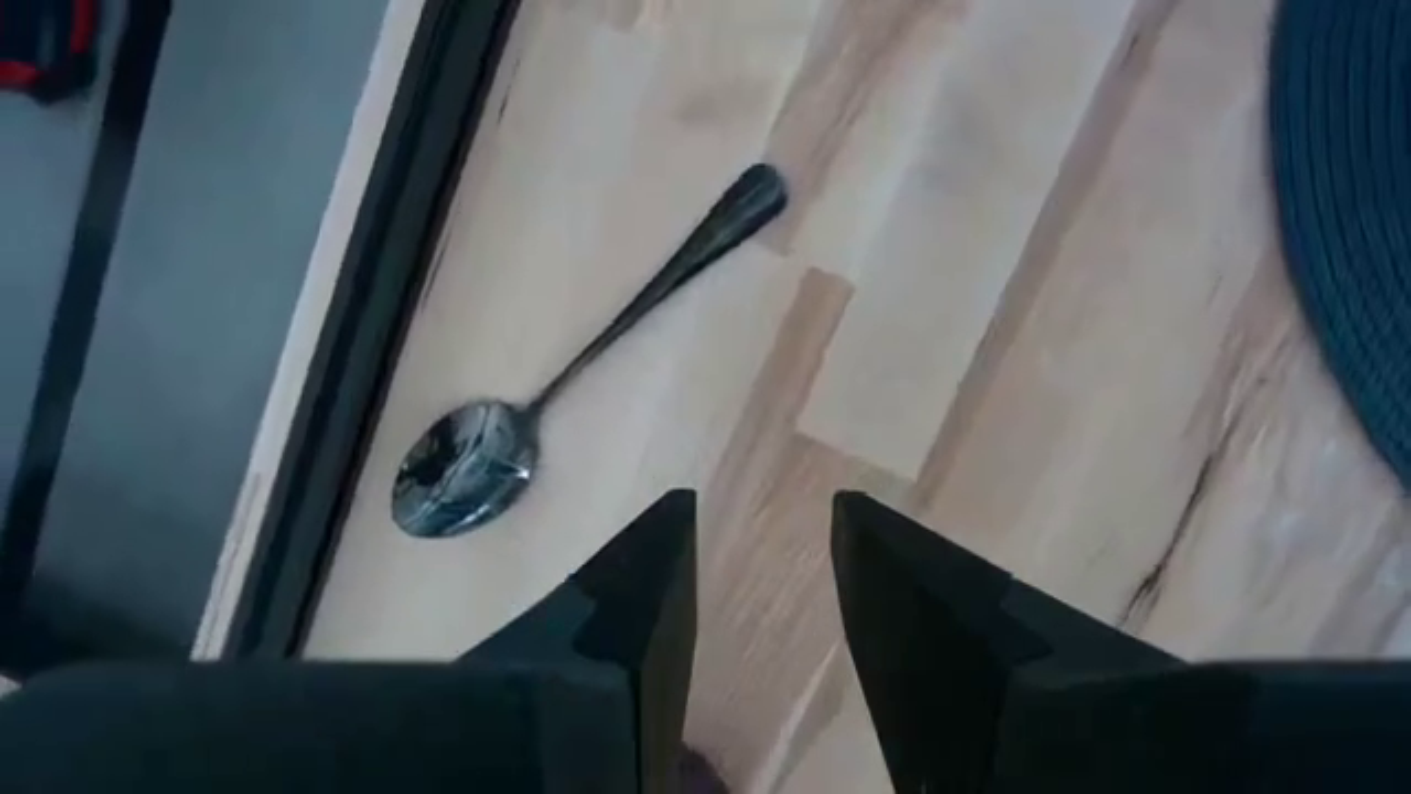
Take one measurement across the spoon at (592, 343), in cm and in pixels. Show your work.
Physical span ≈ 16.4 cm
Edge pixels: (406, 531), (770, 166)
Span in pixels = √((770 − 406)² + (531 − 166)²) = 515 px
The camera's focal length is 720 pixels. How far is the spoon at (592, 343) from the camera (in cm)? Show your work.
Distance from the camera = focal length × physical span ÷ span in pixels = 720 × 16.4 ÷ 515 = 22.9 cm
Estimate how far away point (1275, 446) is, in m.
0.212
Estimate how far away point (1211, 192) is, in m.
0.207
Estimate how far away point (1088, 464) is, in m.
0.220
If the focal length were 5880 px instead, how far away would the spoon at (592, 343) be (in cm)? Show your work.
Distance from the camera = focal length × physical span ÷ span in pixels = 5880 × 16.4 ÷ 515 = 187.2 cm
